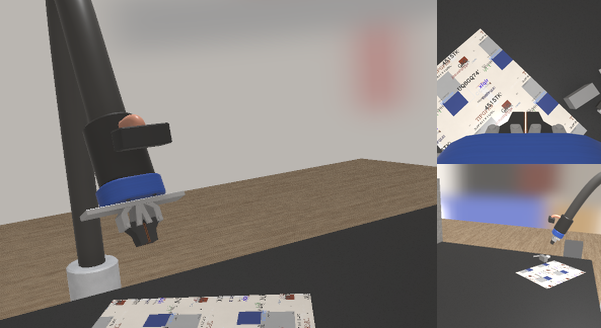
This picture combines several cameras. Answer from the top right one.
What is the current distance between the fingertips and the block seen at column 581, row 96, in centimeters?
14.9 centimeters

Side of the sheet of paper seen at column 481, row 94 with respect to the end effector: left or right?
left

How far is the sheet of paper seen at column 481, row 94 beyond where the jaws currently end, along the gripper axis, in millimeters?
133 millimeters

